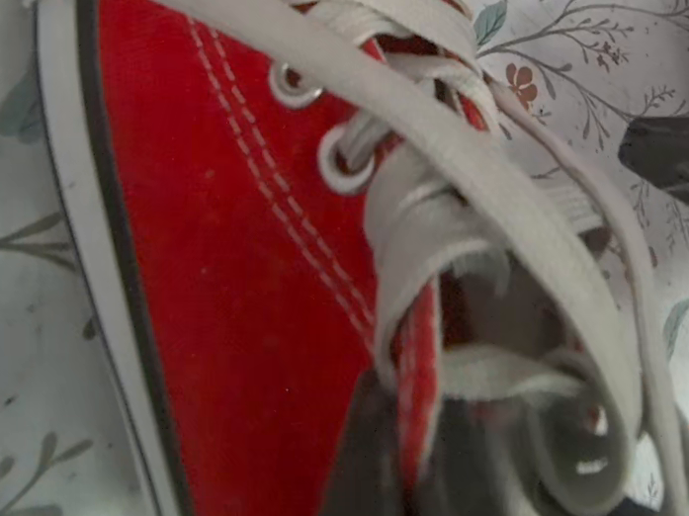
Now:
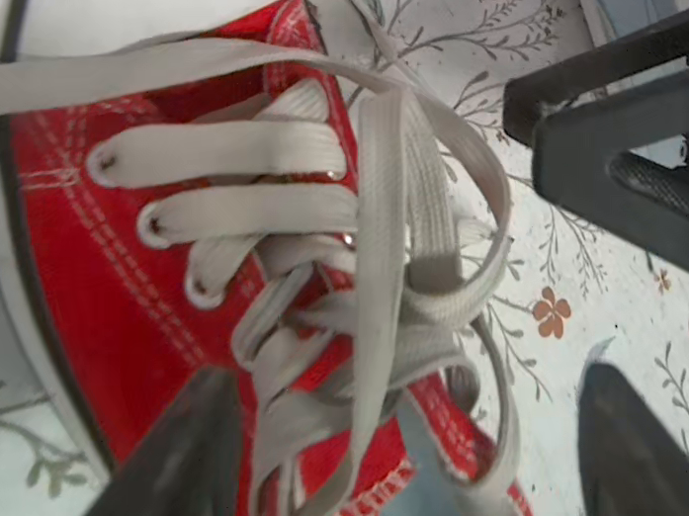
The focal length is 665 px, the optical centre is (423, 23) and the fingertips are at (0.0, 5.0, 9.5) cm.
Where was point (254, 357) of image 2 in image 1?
[363, 168]
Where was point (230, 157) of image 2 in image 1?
out of view
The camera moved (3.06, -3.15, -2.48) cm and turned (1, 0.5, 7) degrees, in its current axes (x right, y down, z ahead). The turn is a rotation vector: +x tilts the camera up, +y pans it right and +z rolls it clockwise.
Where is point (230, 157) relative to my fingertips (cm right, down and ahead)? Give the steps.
Same point in image 1: out of view, so can't triangulate
Estimated depth ≈ 14.6 cm
Right of the camera = (x - centre x) · depth / focal length = (230 - 423) · 14.6 / 665 = -4.2 cm
Down from the camera = (y - centre y) · depth / focal length = (157 - 23) · 14.6 / 665 = 2.9 cm
From the fingertips = (right, down, depth) - fingertips = (-4.2, 2.9, 14.6) - (0.0, 5.0, 9.5) = (-4.2, -2.1, 5.1) cm
Between the fingers? no
